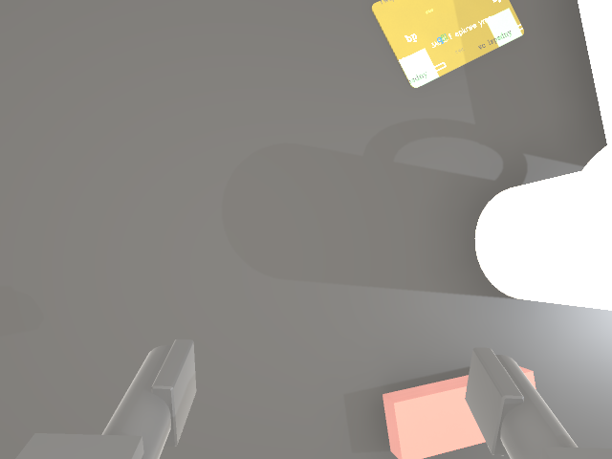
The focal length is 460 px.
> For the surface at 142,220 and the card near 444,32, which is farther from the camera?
It would be the card near 444,32.
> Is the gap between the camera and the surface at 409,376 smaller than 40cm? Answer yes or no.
yes
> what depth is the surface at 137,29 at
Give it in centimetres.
Roughly 23.6cm from the viewpoint.
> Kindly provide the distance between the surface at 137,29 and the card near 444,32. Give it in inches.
They're about 6.8in apart.
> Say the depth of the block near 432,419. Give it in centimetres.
Approximately 23.9cm.
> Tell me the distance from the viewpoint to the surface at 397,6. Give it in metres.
0.267m, roughly.
